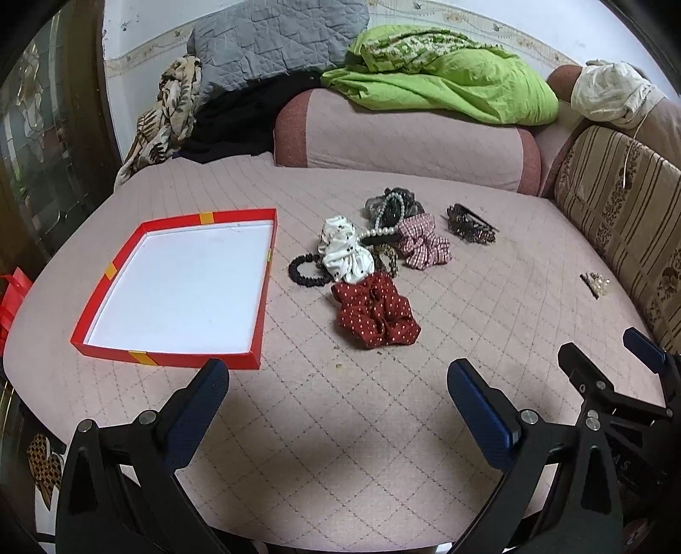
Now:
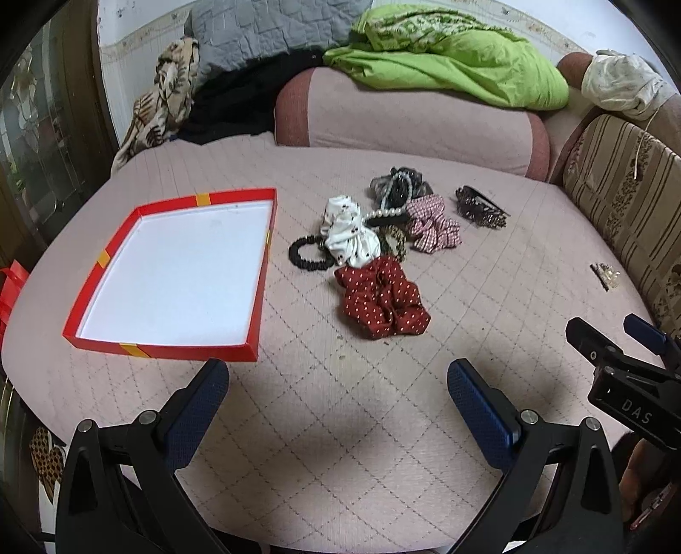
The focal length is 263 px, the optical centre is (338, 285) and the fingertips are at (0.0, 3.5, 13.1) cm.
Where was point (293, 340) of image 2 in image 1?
[293, 350]
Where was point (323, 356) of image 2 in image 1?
[321, 365]
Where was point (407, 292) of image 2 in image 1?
[399, 305]
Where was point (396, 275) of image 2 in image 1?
[388, 290]
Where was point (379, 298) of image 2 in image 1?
[372, 312]
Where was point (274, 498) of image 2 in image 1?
[274, 496]
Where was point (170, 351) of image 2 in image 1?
[178, 359]
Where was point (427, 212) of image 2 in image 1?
[419, 230]
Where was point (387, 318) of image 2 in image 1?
[380, 329]
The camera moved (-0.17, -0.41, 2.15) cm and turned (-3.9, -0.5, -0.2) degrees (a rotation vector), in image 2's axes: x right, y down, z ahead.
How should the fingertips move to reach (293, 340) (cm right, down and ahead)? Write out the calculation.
Match in image 1: (293, 350)
Lens distortion: small
With the camera's turn undone = (293, 350) rotated by (3.9, 0.5, 0.2) degrees = (296, 331)
Shift in y = 331 − 340 = -9 px, too small to triangulate
Depth ≈ 24.1 cm
Right of the camera ≈ -4.2 cm
Down from the camera ≈ 5.2 cm
From the fingertips = (right, down, depth) − fingertips = (-4.2, 5.2, 24.1) − (0.0, 3.5, 13.1) = (-4.2, 1.7, 11.0) cm
Between the fingers? no
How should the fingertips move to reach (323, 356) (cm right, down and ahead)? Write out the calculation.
Match in image 1: (321, 365)
Lens distortion: small
With the camera's turn undone = (321, 365) rotated by (3.9, 0.5, 0.2) degrees = (323, 346)
Shift in y = 346 − 356 = -10 px
Pixels from centre = 346 − 285 = 61 px
Depth = (focal length × move down − pixels from centre × move ahead) ÷ shift = (263 × (-0.41) − 61 × 2.15) ÷ (-10) = (-107.83 − 131.15) ÷ (-10) = -238.98 ÷ (-10) = 23.9 cm
Right of the camera ≈ -1.4 cm
Down from the camera ≈ 6.7 cm
From the fingertips = (right, down, depth) − fingertips = (-1.4, 6.7, 23.9) − (0.0, 3.5, 13.1) = (-1.4, 3.2, 10.8) cm
Between the fingers? no
